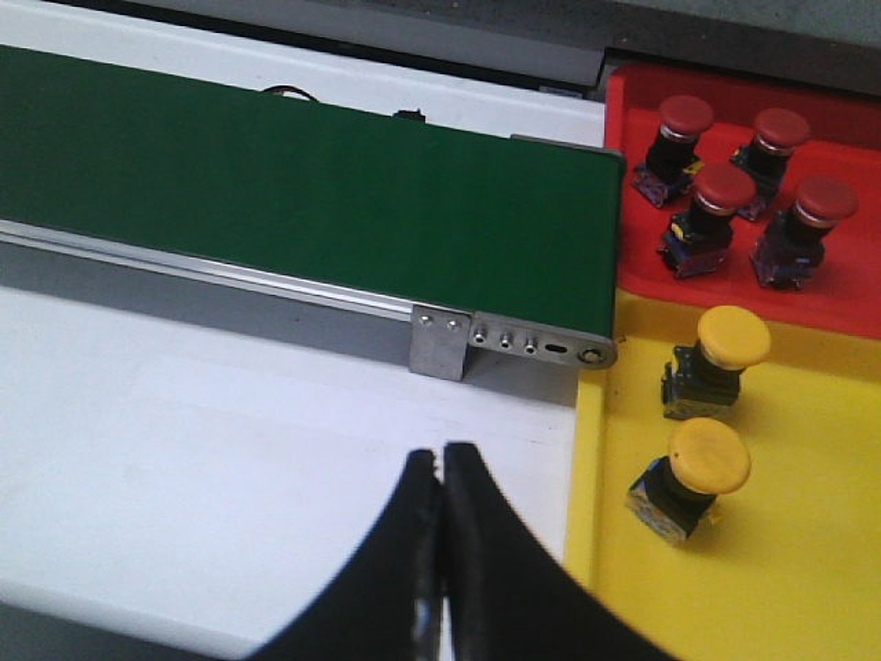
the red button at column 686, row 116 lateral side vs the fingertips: right
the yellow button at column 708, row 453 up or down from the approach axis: down
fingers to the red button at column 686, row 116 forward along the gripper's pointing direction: 15.4 in
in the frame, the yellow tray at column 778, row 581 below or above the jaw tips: below
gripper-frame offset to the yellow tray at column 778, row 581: right by 7.0 in, down by 7.4 in, forward by 7.6 in
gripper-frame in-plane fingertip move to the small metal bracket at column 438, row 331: left by 0.1 in, down by 2.9 in
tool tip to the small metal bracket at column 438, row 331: 10.6 in
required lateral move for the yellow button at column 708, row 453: right
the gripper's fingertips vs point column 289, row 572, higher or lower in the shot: higher
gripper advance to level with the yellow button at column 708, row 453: 7.1 in
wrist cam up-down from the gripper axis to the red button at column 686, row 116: up by 1.3 in
